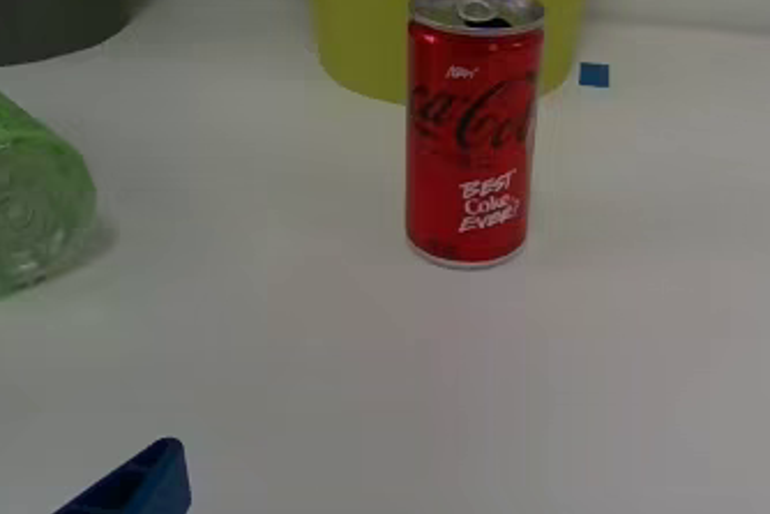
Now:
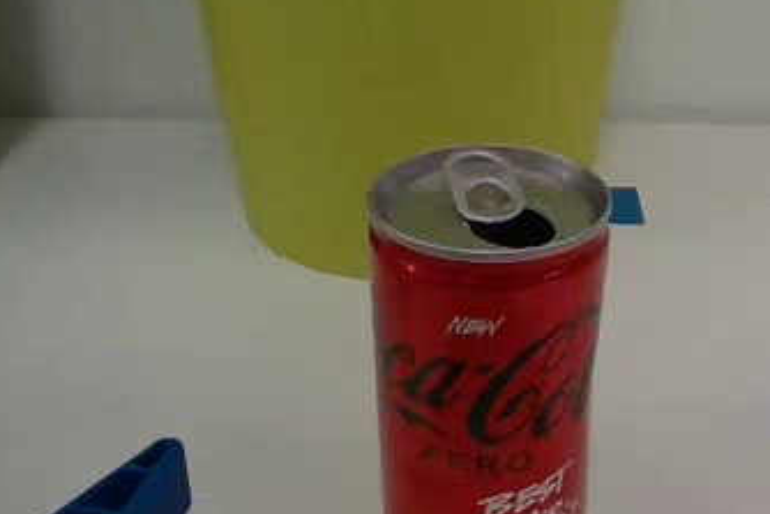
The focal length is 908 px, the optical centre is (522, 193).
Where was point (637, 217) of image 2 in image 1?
[605, 83]
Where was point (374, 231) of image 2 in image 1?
[410, 21]
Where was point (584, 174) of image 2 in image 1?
[533, 3]
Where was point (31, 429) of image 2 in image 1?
[184, 165]
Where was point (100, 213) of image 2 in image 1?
[214, 52]
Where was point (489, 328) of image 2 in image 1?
[470, 74]
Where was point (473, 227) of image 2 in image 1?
[466, 22]
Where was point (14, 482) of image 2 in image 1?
[177, 189]
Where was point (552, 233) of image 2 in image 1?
[508, 27]
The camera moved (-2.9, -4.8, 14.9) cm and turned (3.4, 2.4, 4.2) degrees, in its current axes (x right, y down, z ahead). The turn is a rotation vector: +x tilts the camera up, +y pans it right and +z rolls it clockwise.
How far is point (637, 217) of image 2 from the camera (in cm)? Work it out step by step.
Same point in image 1: (605, 83)
Lens distortion: small
With the camera's turn undone = (605, 83) rotated by (-3.4, -2.4, -4.2) degrees = (560, 133)
Parallax in y = 133 - 217 = -84 px
Pixels from centre = 133 - 193 = -60 px
Depth = (focal length * move down - pixels from centre * move ahead) / parallax = (908 * (-4.8) - (-60) * 14.9) / (-84) = (-4358.4 - (-894)) / (-84) = -3464.4 / (-84) = 41.2 cm
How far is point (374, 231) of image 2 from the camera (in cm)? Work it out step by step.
Same point in image 1: (410, 21)
Lens distortion: small
With the camera's turn undone = (410, 21) rotated by (-3.4, -2.4, -4.2) degrees = (362, 85)
Parallax in y = 85 - 231 = -146 px
Pixels from centre = 85 - 193 = -108 px
Depth = (focal length * move down - pixels from centre * move ahead) / parallax = (908 * (-4.8) - (-108) * 14.9) / (-146) = (-4358.4 - (-1609.2)) / (-146) = -2749.2 / (-146) = 18.8 cm
